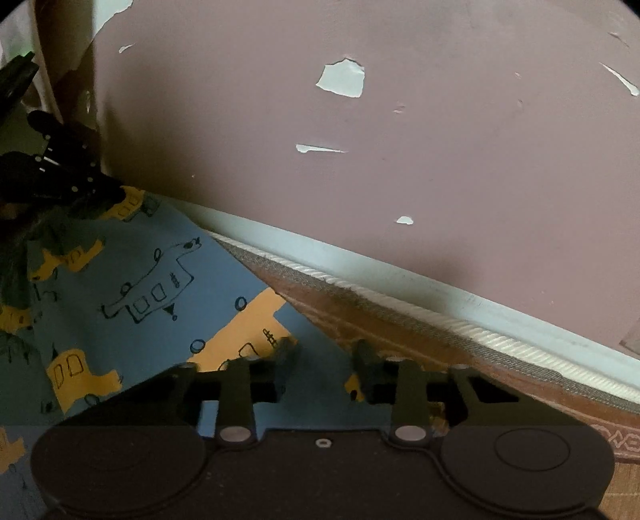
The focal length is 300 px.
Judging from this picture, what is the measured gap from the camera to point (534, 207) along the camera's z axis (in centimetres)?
12.4

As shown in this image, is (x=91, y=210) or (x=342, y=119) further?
(x=91, y=210)

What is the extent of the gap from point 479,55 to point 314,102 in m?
0.089

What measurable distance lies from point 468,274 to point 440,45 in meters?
0.135

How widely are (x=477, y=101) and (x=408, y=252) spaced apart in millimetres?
104

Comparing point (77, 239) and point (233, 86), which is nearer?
point (233, 86)

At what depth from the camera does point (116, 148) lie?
0.797ft

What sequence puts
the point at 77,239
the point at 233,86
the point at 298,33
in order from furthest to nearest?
the point at 77,239 → the point at 233,86 → the point at 298,33

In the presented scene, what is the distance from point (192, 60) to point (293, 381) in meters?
0.207

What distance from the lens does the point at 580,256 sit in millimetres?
124

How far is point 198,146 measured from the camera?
0.197 m

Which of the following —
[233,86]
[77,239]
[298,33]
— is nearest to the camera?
[298,33]

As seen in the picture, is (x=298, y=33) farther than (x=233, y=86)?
No

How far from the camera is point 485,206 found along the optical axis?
139 millimetres

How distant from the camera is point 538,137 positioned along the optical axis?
0.100 m

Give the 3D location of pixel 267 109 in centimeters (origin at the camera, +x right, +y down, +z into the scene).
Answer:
(-3.4, -9.9, 15.4)

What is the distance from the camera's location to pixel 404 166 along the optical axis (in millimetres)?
146

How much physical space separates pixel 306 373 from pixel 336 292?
59mm

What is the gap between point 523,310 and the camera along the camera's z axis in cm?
17.1

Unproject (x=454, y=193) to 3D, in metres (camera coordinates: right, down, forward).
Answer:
(0.069, -0.045, 0.143)

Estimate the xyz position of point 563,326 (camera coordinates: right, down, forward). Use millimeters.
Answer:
(171, 35, 160)

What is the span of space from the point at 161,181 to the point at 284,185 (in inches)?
5.78

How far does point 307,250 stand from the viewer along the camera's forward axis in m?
0.211
